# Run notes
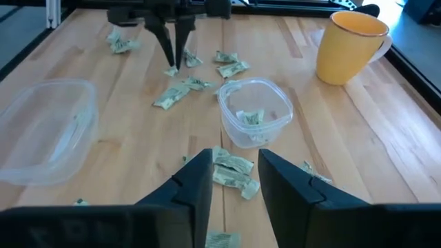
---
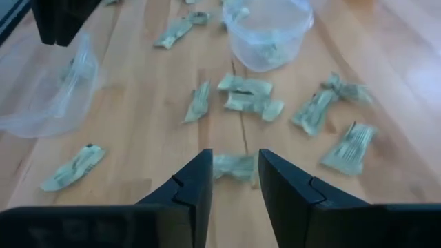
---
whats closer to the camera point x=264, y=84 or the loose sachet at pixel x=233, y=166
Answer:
The loose sachet at pixel x=233, y=166.
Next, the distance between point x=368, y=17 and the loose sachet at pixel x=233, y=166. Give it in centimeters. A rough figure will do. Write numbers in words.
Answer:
Twenty-eight centimetres.
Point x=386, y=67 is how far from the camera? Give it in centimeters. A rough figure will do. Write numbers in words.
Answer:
Twenty-five centimetres.
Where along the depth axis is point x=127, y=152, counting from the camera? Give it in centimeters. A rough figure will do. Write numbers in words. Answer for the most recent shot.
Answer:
Twenty-two centimetres.
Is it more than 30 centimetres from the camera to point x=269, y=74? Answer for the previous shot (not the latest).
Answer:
Yep.
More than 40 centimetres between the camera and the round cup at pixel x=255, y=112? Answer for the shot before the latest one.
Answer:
Nope.
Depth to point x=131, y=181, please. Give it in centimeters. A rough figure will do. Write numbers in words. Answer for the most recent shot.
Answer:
Twenty centimetres.
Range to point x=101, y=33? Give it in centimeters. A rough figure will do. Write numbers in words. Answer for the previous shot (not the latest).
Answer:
Forty-nine centimetres.
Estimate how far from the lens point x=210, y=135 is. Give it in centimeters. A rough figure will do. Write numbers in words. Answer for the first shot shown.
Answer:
Thirty-one centimetres.
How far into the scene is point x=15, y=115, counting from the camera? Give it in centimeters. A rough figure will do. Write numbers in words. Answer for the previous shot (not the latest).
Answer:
Thirty-two centimetres.
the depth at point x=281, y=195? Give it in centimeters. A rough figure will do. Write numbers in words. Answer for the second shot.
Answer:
Eight centimetres.
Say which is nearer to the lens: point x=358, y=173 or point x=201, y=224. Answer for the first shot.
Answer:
Point x=201, y=224.
